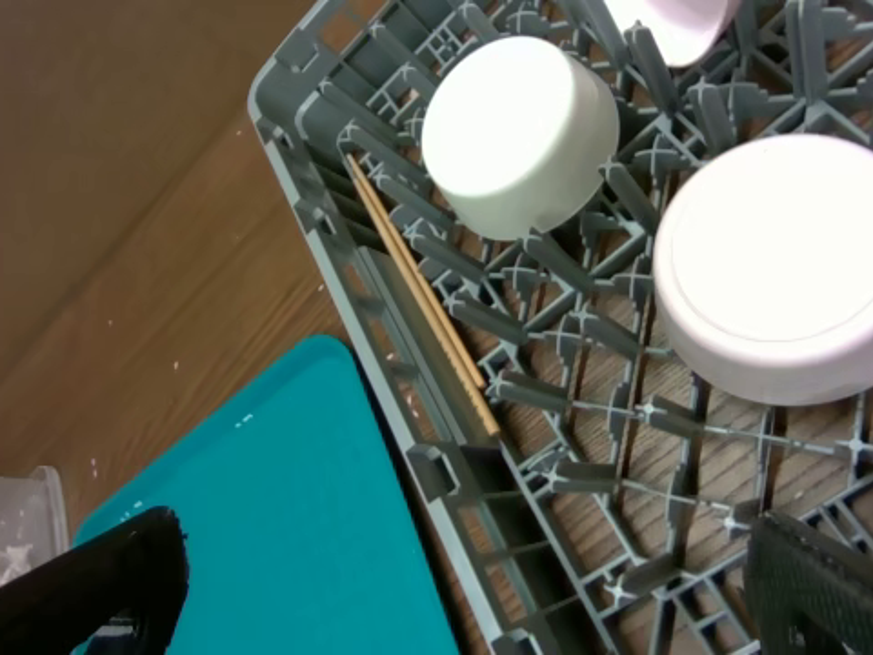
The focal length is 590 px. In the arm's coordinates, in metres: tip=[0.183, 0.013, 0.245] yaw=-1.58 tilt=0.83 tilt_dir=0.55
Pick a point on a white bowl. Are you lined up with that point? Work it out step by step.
White bowl: at (802, 273)
Spot straight below the gripper: (709, 496)
Gap right in the picture ≈ 0.054 m
Gap up in the picture ≈ 0.086 m
Picture right, in the arm's axes = (cos(yaw), sin(yaw)) = (cos(-1.58), sin(-1.58)) = (-0.009, -1.000)
Picture up, in the arm's axes = (-sin(yaw), cos(yaw)) = (1.000, -0.009)
Move = gap right × picture right + gap up × picture up = 0.054 × (-0.009, -1.000) + 0.086 × (1.000, -0.009) = (0.086, -0.055) m
New position = tip + move = (0.183, 0.013) + (0.086, -0.055) = (0.269, -0.042) m
Length of the move = √(0.086² + (-0.055)²) = 0.102 m
Lined up (within 0.02 m)? 0.102 ≥ 0.02, so no
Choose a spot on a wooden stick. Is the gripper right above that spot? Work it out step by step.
Wooden stick: at (419, 284)
Spot straight below the gripper: (709, 496)
Gap right in the picture ≈ -0.179 m
Gap up in the picture ≈ 0.141 m
Picture right, in the arm's axes = (cos(yaw), sin(yaw)) = (cos(-1.58), sin(-1.58)) = (-0.009, -1.000)
Picture up, in the arm's axes = (-sin(yaw), cos(yaw)) = (1.000, -0.009)
Move = gap right × picture right + gap up × picture up = -0.179 × (-0.009, -1.000) + 0.141 × (1.000, -0.009) = (0.143, 0.178) m
New position = tip + move = (0.183, 0.013) + (0.143, 0.178) = (0.326, 0.191) m
Length of the move = √(0.143² + 0.178²) = 0.228 m
Lined up (within 0.02 m)? 0.228 ≥ 0.02, so no
